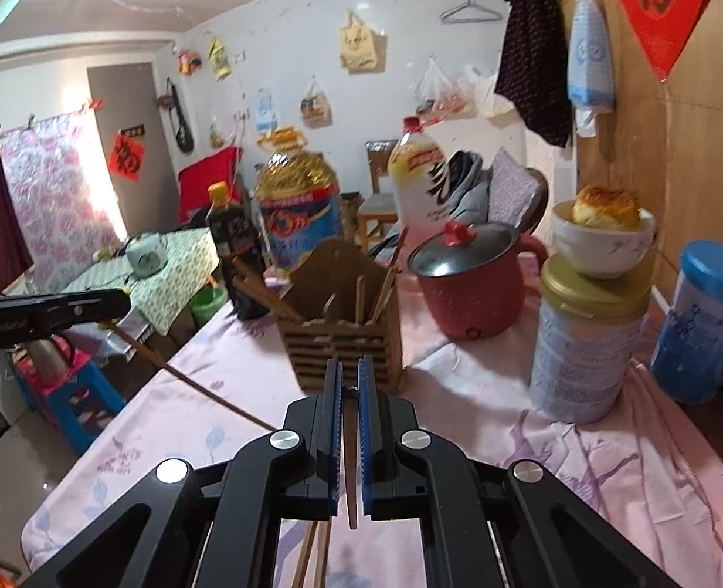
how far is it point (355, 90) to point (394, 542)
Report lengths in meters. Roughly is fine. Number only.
2.7
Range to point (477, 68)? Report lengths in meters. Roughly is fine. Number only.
2.0
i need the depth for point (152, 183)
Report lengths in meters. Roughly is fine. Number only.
2.7
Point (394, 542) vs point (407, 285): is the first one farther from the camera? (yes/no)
no
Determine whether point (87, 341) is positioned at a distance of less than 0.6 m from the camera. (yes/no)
no
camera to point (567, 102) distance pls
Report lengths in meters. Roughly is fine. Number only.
1.0
